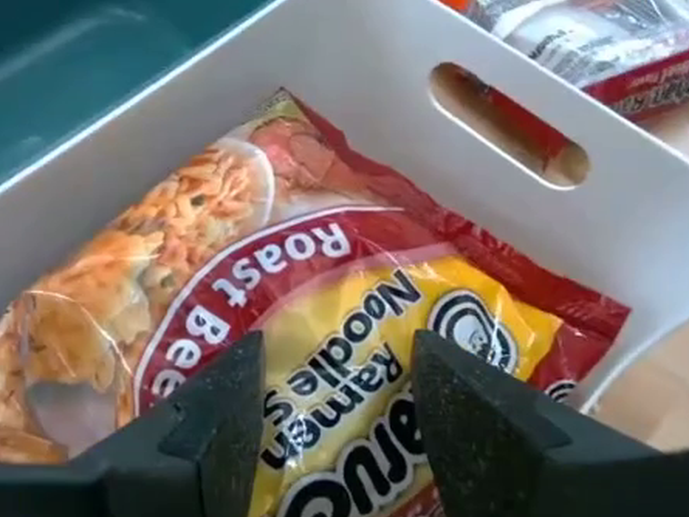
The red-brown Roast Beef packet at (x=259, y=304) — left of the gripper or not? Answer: Yes
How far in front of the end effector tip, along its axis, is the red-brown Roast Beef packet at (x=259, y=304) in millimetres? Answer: 11 mm from the fingertips.
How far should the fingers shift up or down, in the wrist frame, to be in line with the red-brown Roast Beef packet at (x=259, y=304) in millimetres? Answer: The red-brown Roast Beef packet at (x=259, y=304) is 8 mm up.
